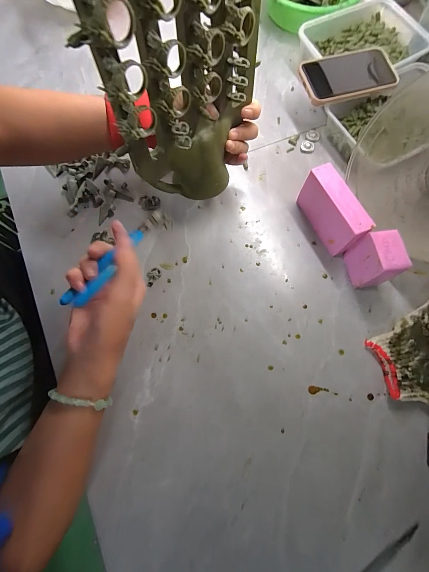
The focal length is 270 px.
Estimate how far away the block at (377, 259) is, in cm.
35.0
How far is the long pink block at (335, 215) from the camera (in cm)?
37.3
